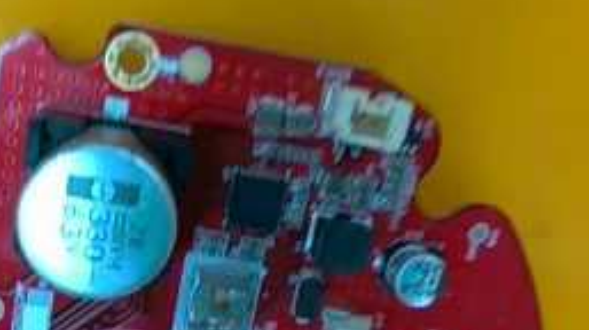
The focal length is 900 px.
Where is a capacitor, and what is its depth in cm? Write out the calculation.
Location: (104, 211)
Edges: (33, 269), (161, 172)
Span in the image = √((161 − 33)² + (269 − 172)²) = 161 px
Actual span ≈ 1.6 cm
Depth = focal length × actual span ÷ span in the image = 900 × 1.6 ÷ 161 = 8.9 cm
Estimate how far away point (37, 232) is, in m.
0.088
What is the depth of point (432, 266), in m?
0.105
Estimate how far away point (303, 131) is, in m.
0.103
